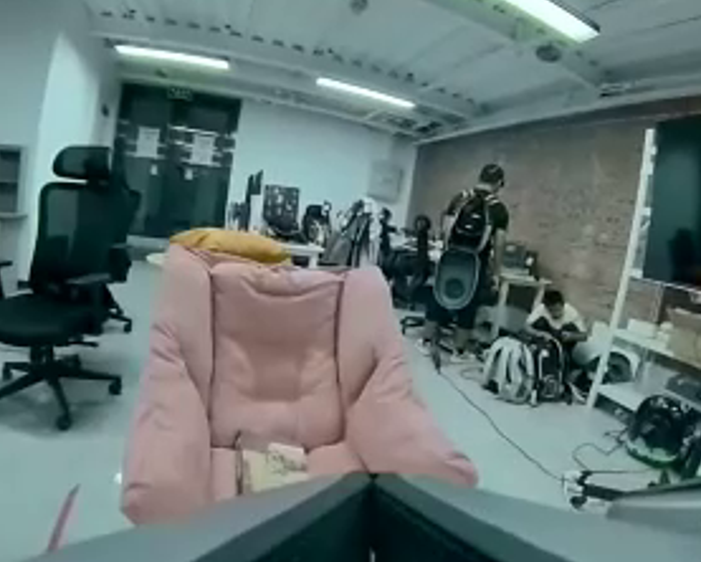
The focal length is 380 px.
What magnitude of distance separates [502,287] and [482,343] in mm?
567

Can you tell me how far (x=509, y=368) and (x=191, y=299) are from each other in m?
2.134

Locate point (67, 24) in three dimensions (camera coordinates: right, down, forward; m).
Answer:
(-2.740, -2.494, 2.822)

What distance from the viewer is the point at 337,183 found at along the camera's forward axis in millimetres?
5130

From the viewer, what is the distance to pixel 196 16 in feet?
11.381

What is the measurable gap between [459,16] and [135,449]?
3265 millimetres

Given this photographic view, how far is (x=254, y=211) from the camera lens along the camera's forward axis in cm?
285.7

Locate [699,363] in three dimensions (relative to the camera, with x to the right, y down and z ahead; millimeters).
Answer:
(1964, 454, 1666)

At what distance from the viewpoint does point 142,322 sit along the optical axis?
106.98 inches

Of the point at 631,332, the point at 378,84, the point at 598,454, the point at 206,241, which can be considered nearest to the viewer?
the point at 206,241

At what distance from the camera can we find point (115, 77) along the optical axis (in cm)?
439.9

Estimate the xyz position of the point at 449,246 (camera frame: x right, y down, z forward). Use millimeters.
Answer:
(769, -269, 2917)

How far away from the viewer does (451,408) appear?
2174mm

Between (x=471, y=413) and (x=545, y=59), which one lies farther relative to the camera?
(x=545, y=59)

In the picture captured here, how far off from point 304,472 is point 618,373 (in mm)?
2873

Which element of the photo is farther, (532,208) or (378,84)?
(378,84)

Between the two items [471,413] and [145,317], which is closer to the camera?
[471,413]

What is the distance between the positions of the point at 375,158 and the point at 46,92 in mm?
3958

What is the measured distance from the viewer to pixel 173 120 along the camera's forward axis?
15.396ft

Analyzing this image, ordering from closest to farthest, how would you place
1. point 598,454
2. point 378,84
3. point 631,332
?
point 598,454 → point 631,332 → point 378,84

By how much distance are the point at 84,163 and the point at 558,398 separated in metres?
3.242

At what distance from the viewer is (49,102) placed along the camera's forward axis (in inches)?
114.03

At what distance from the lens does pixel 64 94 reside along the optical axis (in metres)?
3.153
